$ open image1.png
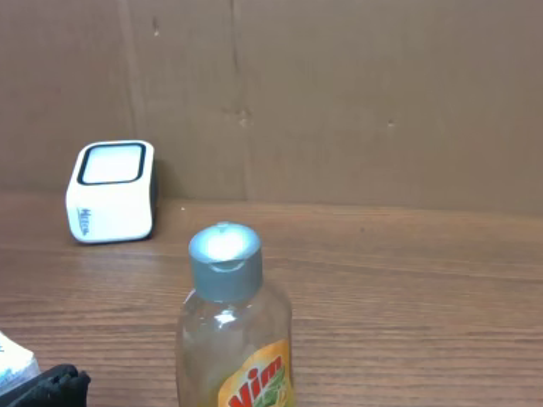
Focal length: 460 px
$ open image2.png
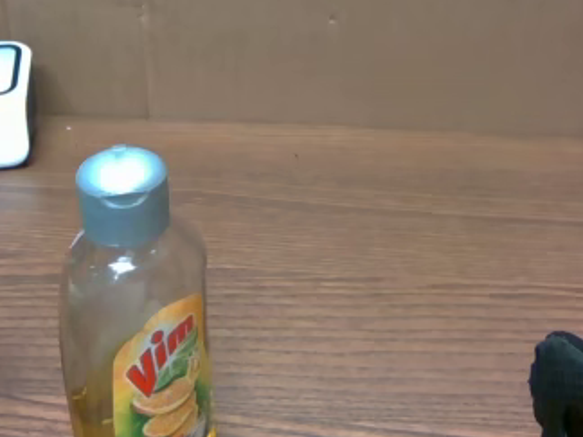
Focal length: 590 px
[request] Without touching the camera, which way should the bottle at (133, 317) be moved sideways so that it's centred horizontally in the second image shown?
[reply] right
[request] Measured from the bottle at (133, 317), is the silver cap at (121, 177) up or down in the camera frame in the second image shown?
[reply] up
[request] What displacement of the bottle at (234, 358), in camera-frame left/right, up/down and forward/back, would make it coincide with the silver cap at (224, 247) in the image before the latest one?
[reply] left by 0.002 metres / up by 0.050 metres / back by 0.010 metres
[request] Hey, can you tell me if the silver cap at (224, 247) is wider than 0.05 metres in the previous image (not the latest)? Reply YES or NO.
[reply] NO
